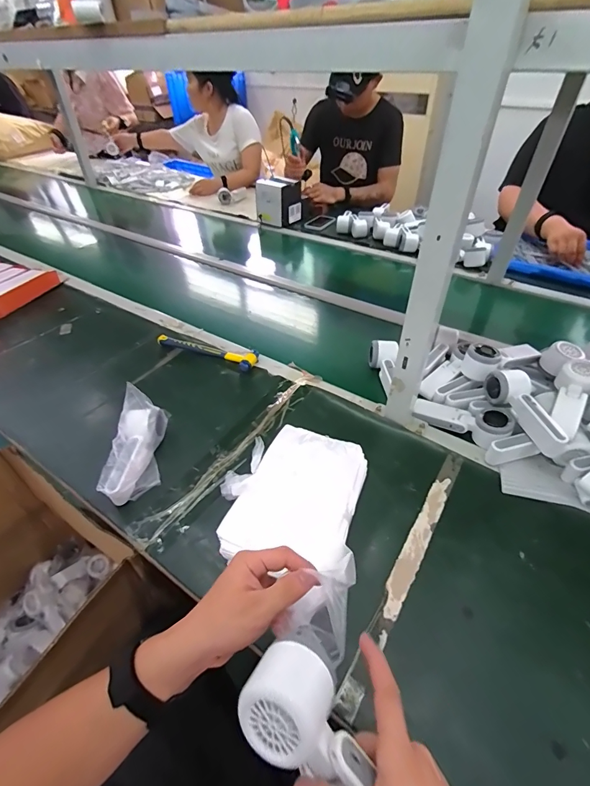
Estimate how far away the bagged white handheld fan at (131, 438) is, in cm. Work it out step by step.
Edges: (147, 397), (115, 506)
Real size ≈ 18.4 cm
Apparent size = √((147 − 115)² + (506 − 397)²) = 114 px
Focal length ≈ 370 px
Distance from the camera = focal length × real size ÷ apparent size = 370 × 18.4 ÷ 114 = 59.7 cm
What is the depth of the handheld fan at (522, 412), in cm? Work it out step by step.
Edges: (491, 372), (565, 447)
Real size ≈ 17.4 cm
Apparent size = √((565 − 491)² + (447 − 372)²) = 105 px
Distance from the camera = focal length × real size ÷ apparent size = 370 × 17.4 ÷ 105 = 61.3 cm
